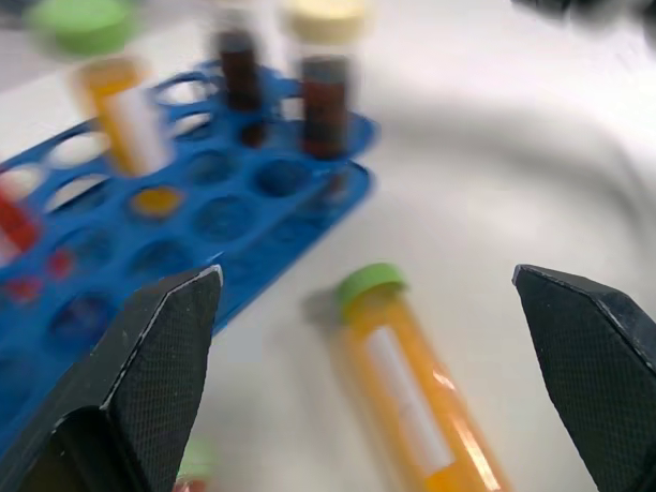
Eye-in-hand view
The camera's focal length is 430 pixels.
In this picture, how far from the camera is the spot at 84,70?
The spot at 84,70 sits about 6.6 in away.
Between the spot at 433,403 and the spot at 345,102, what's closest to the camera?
Looks like the spot at 433,403.
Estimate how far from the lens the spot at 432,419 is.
The camera is 6.3 in from the spot at 432,419.
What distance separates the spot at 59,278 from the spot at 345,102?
Close to 5.8 in.
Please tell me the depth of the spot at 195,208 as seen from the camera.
The spot at 195,208 sits about 7.9 in away.
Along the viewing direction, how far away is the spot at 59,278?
Close to 7.0 in.
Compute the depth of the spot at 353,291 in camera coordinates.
It's about 7.7 in away.
